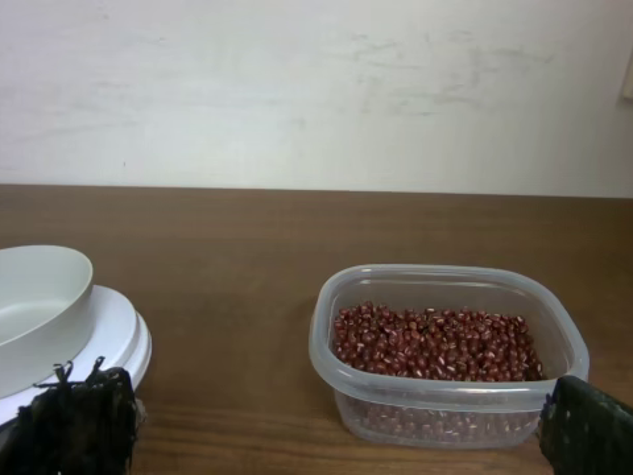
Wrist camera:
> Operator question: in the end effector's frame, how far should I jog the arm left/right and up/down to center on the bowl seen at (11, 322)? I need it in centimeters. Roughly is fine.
25 centimeters to the left / 11 centimeters down.
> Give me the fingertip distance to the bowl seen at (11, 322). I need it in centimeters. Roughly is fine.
Roughly 33 centimeters.
